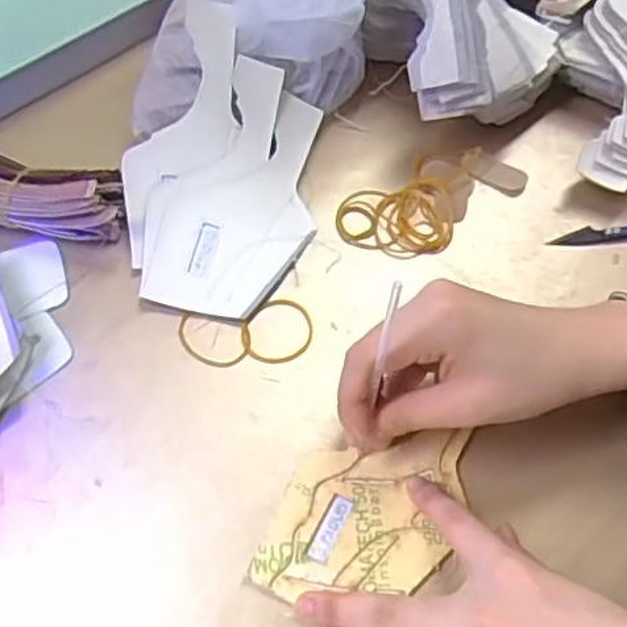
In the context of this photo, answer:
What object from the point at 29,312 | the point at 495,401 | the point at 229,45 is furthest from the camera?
the point at 229,45

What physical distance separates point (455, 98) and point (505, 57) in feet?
0.151

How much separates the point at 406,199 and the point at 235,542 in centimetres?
23.5

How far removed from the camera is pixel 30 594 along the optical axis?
354 mm

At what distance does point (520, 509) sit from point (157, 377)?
207 millimetres

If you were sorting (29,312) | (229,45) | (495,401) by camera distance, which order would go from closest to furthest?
(495,401) → (29,312) → (229,45)

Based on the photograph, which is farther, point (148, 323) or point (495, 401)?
point (148, 323)

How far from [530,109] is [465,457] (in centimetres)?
24.8

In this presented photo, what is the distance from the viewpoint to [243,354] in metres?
0.420

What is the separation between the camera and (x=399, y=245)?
45.6 cm

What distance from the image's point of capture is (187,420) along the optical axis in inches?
15.83

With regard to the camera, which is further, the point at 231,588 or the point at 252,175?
the point at 252,175

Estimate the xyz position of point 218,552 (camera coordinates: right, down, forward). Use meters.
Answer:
(-0.048, 0.120, 0.366)

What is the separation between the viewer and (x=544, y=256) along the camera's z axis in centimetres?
45.4

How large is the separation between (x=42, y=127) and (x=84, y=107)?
34mm

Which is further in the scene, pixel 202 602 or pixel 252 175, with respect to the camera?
pixel 252 175

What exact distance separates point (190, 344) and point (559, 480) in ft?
0.698

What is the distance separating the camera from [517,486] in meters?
0.384

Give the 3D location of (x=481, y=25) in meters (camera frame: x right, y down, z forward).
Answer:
(0.102, -0.175, 0.459)

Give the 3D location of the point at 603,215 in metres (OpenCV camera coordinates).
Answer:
(0.181, -0.061, 0.473)

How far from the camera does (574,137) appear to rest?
0.501m

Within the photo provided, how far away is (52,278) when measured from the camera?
17.27 inches

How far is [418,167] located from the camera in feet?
1.593
